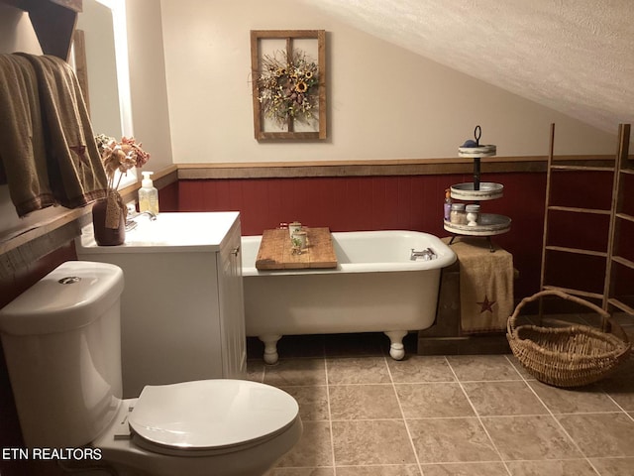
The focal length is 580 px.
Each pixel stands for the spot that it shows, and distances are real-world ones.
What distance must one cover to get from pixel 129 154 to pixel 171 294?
548 mm

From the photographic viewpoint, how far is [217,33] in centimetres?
351

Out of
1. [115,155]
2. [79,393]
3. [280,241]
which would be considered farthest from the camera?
[280,241]

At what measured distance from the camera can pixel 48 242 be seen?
1784 millimetres

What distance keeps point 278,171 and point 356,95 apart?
67cm

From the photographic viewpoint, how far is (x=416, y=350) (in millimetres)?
3293

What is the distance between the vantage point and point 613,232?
3080mm

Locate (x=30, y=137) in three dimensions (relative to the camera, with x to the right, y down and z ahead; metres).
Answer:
(-0.71, -0.25, 1.44)

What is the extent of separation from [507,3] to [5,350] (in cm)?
171

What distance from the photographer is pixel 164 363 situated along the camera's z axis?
212 centimetres

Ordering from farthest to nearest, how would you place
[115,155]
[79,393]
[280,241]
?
[280,241]
[115,155]
[79,393]

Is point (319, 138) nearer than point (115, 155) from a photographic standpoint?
No

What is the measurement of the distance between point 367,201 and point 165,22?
1638 millimetres

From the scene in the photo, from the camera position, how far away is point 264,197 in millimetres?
3711

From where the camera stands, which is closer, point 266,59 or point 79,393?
point 79,393

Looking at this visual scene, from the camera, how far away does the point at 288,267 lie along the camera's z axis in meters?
2.97

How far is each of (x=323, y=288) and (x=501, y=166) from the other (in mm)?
1488

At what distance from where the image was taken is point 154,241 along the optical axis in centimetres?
211

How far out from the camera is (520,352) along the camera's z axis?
2863 millimetres

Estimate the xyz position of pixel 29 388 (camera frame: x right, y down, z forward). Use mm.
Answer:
(-736, 384, 1492)

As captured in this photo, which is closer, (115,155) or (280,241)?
(115,155)

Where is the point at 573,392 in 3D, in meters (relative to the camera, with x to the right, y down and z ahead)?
(1.23, 0.74, 2.80)

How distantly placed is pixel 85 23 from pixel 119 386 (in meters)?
1.54
